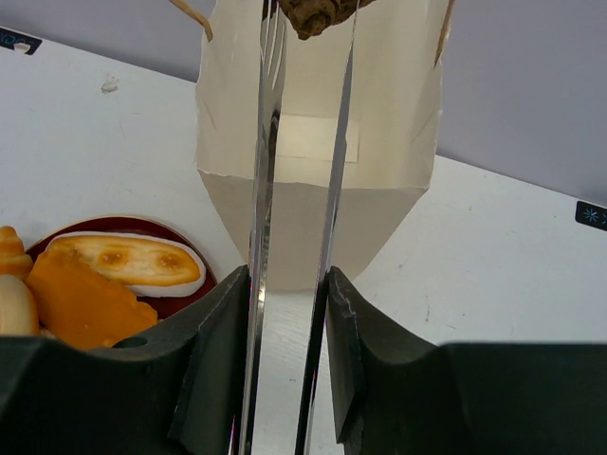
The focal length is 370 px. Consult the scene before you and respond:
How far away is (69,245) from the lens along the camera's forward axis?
17.61 inches

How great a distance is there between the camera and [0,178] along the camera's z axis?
0.534 m

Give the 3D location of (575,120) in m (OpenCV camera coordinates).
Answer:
(0.308, -0.127, 0.417)

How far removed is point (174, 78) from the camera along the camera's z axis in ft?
1.948

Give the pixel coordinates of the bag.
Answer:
[318, 171]

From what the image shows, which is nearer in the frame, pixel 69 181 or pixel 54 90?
pixel 69 181

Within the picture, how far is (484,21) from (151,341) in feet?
1.356

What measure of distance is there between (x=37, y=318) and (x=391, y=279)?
1.316 ft

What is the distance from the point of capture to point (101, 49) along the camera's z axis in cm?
60.3

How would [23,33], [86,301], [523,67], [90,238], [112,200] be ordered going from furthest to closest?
1. [23,33]
2. [112,200]
3. [90,238]
4. [86,301]
5. [523,67]

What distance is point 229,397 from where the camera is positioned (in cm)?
9.8

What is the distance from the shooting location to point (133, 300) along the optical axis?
0.412 metres

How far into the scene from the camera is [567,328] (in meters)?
0.462

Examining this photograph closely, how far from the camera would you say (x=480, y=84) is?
16.48 inches

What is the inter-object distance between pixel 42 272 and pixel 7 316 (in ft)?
0.229

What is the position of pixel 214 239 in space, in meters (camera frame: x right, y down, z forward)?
(-0.120, 0.008, 0.503)

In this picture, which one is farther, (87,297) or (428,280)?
(428,280)

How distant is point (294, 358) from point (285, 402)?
5.0 cm
